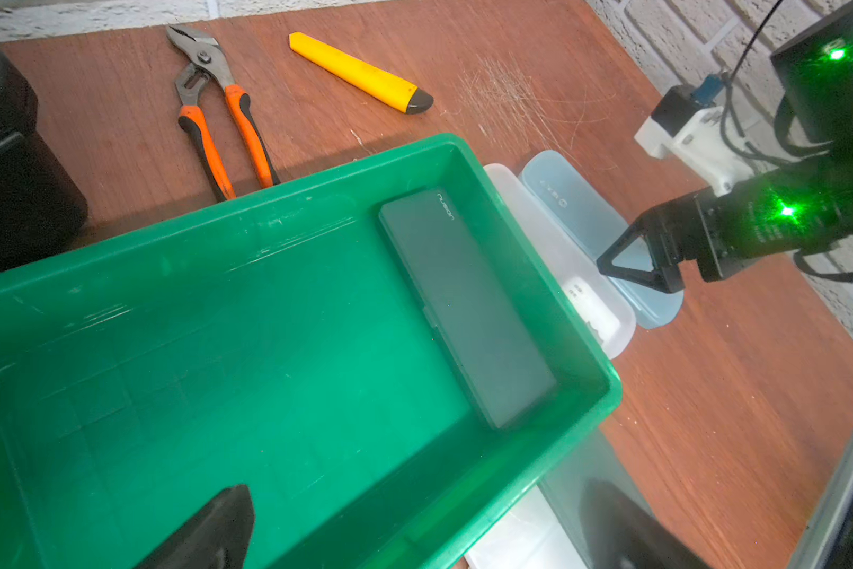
Question: For the green storage box at (213, 352), what's the left/right correction for the gripper in inches?
Answer: 5.7 inches left

Question: How far does the hand have to reach forward to get level with the green storage box at (213, 352) in inches?
Answer: approx. 5.7 inches

